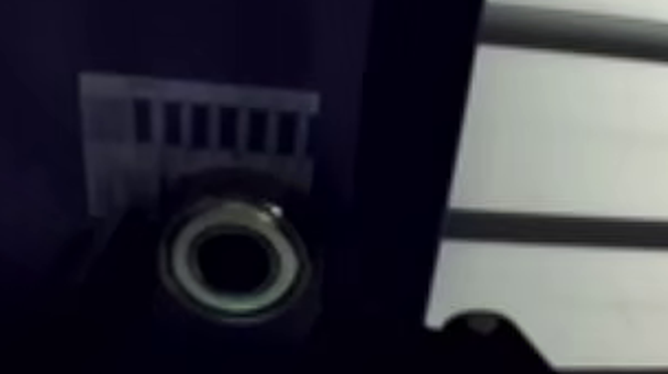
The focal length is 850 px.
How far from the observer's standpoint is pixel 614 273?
0.202 metres

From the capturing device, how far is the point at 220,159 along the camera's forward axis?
178 millimetres

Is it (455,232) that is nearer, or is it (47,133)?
(47,133)

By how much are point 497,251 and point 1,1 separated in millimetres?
126

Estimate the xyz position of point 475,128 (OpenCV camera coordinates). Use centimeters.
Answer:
(3.1, -1.3, 18.1)

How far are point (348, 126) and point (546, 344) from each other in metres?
0.086

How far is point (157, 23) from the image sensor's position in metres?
0.162

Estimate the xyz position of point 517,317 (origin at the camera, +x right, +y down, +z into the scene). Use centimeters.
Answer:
(4.7, 3.4, 21.0)

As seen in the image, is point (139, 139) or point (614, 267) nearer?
point (139, 139)

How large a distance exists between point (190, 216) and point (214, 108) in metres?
0.023

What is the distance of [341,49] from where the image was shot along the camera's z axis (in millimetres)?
164

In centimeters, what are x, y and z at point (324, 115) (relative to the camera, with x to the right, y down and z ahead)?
(-0.2, -1.5, 17.2)

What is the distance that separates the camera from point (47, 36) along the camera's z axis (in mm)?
164

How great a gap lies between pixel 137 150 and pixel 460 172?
7.1cm

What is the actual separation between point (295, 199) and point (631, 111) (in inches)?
3.00

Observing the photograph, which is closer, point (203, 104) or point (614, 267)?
point (203, 104)

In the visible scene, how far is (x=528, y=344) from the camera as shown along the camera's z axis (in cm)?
12.1

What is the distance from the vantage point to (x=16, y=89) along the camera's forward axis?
0.170 m

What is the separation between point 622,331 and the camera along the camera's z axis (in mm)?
212

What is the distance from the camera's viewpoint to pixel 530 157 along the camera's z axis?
0.604ft

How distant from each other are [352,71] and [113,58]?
49 millimetres
